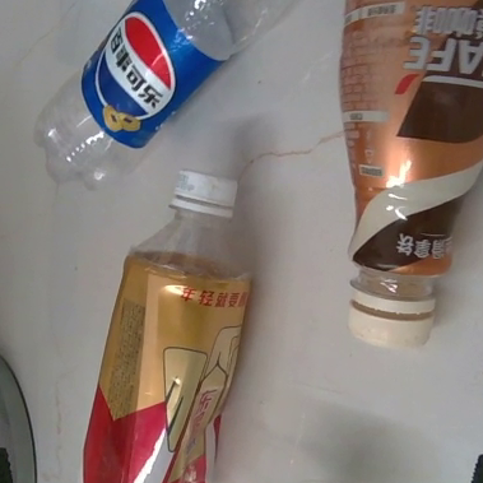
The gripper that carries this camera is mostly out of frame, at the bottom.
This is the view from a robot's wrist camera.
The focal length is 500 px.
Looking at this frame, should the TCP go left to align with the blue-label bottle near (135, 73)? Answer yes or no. Yes.
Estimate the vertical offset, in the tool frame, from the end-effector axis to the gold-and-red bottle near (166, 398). Move 7.5 cm down.
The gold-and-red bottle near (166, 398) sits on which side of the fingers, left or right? Hmm, left.
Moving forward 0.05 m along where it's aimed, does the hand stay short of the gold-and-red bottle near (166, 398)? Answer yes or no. Yes.
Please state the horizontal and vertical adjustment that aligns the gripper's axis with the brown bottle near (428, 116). Go 5.7 cm right and 5.3 cm up.
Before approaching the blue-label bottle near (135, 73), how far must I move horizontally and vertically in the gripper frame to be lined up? It's 5.4 cm left and 5.9 cm up.
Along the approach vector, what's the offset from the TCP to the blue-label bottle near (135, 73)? 20.8 cm.
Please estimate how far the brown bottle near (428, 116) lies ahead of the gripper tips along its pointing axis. About 9.3 cm along the axis.
